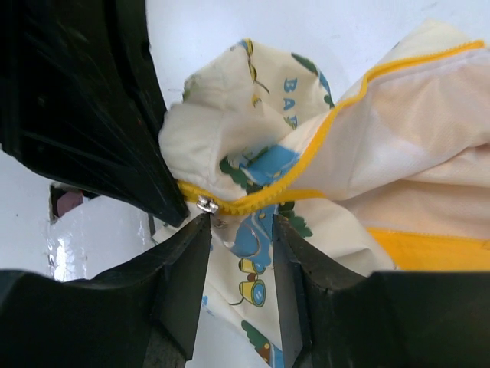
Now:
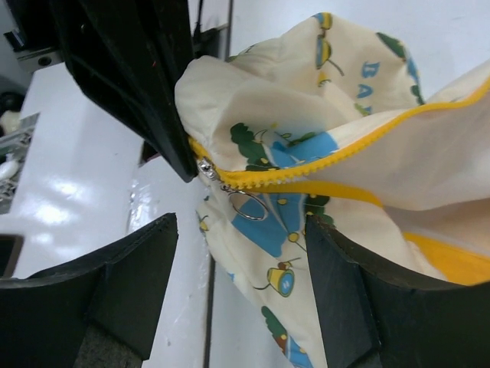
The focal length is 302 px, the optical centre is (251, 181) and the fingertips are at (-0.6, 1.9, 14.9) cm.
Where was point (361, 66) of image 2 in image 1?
[283, 83]
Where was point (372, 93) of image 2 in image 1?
[295, 104]
